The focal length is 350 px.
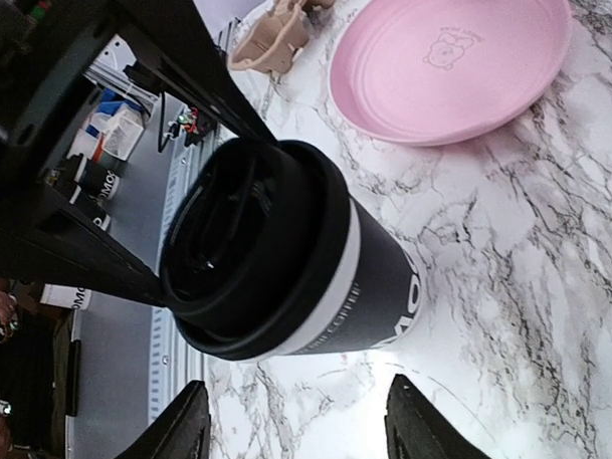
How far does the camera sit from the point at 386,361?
0.624 ft

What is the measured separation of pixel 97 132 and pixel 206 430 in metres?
0.84

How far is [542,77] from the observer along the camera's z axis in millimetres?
159

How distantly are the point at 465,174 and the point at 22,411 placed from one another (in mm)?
1098

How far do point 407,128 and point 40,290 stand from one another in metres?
0.68

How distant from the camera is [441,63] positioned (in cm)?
22.7

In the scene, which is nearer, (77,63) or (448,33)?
(77,63)

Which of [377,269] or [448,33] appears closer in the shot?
[377,269]

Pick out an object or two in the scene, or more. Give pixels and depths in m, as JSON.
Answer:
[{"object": "cup", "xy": [312, 256], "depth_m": 0.100}]

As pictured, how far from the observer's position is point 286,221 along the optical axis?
0.10 m

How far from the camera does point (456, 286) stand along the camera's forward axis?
0.18 metres

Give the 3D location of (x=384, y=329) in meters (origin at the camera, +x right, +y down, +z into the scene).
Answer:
(0.035, 0.045, 0.149)

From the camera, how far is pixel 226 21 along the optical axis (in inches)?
23.98

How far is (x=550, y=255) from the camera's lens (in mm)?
149

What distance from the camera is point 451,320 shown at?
17.4cm

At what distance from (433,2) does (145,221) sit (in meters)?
0.48

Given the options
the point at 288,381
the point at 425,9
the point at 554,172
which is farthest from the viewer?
the point at 425,9

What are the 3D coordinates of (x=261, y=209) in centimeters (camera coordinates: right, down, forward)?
(-1.4, -0.7, 11.2)
